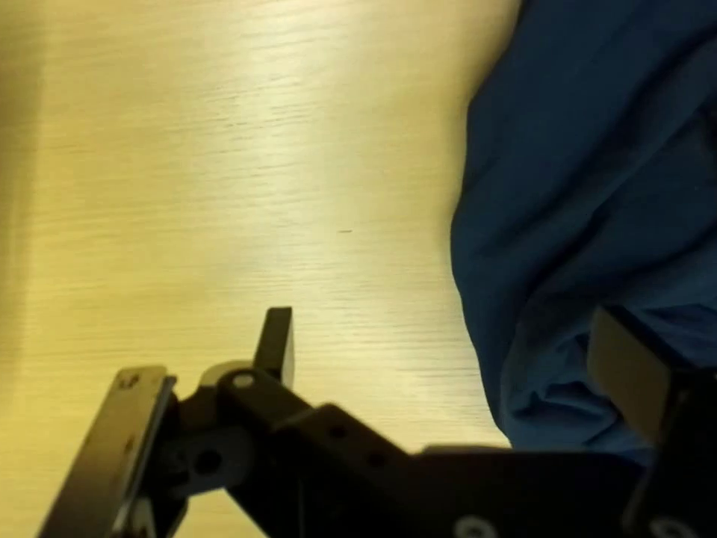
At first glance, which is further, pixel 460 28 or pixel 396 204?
pixel 396 204

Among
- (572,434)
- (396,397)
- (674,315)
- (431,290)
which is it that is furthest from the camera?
(396,397)

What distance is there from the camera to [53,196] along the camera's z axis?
13.99 inches

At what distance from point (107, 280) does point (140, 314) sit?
0.033 meters

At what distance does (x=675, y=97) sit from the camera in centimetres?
25.1

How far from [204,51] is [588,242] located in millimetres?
231

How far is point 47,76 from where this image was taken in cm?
32.3

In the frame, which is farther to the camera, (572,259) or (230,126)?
(230,126)

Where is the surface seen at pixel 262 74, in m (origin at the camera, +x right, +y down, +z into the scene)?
(-0.054, -0.109, 0.307)

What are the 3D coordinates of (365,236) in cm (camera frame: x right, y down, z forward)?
(0.4, -2.0, 33.9)

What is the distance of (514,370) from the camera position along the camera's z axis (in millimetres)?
296

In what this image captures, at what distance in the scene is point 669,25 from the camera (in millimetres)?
249

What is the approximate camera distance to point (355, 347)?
1.224 ft

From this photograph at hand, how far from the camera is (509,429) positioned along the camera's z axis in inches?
12.79

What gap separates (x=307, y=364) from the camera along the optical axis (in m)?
0.384

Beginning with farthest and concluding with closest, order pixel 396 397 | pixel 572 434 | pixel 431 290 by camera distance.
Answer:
pixel 396 397, pixel 431 290, pixel 572 434

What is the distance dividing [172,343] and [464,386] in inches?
8.24

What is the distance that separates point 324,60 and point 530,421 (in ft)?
0.763

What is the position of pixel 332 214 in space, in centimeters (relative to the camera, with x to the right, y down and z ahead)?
(-1.6, -3.3, 33.6)

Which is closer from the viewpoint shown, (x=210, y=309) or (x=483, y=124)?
(x=483, y=124)

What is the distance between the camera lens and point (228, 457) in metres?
0.104

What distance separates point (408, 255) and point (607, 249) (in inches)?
4.48

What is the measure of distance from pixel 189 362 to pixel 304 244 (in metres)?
0.132
